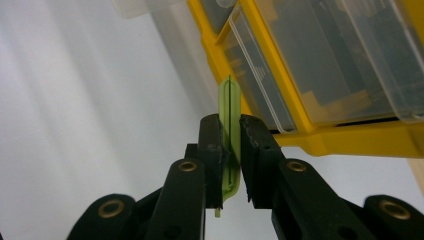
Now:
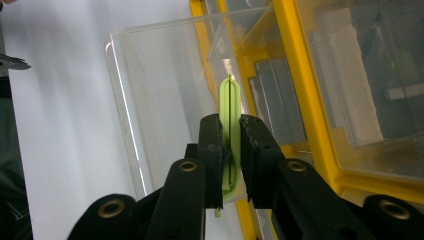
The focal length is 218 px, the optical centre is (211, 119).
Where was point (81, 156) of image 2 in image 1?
[22, 69]
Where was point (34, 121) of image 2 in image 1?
out of view
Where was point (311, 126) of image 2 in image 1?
moved
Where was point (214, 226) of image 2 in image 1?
hidden
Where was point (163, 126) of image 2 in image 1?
[123, 24]
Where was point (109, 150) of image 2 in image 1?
[59, 58]
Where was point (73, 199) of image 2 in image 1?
[22, 122]
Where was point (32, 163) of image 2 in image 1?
out of view
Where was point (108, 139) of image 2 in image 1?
[55, 45]
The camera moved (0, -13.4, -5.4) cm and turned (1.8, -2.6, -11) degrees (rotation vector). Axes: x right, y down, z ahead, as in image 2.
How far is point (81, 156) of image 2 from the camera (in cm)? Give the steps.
In image 1: (22, 69)
Lens distortion: small
Without the rotation = (22, 69) rotated by (-1.8, 2.6, 11) degrees = (52, 45)
Shift in y = 45 - 156 = -111 px
Pixels from centre = 45 - 119 = -74 px
Depth = (focal length * move down - pixels from centre * move ahead) / shift = (218 * (-13.4) - (-74) * (-5.4)) / (-111) = (-2921.2 - 399.6) / (-111) = -3320.8 / (-111) = 29.9 cm
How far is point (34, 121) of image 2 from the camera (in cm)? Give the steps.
In image 1: out of view, so can't triangulate
Depth by eye ~ 28.9 cm
